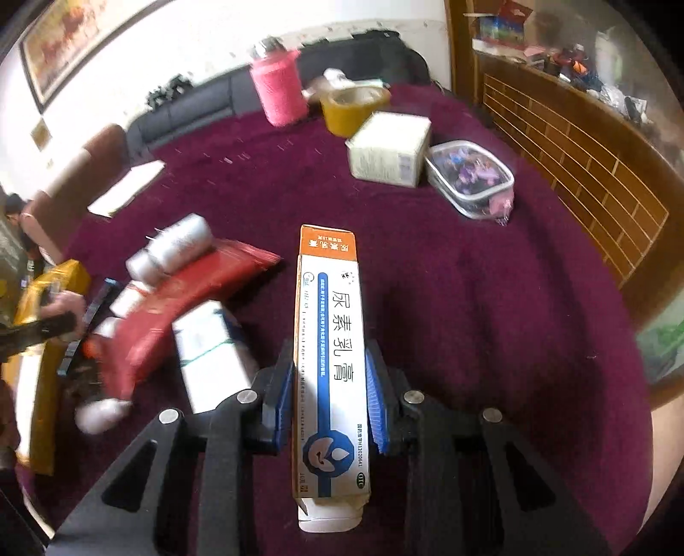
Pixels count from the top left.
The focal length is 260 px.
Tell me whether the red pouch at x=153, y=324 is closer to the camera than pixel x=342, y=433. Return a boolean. false
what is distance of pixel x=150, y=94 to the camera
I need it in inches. about 40.6 inches
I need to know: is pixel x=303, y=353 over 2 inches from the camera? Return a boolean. true
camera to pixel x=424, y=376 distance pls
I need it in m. about 0.140 metres
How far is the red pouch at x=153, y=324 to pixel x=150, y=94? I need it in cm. about 177.3 centimetres
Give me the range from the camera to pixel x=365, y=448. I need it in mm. about 86 millimetres
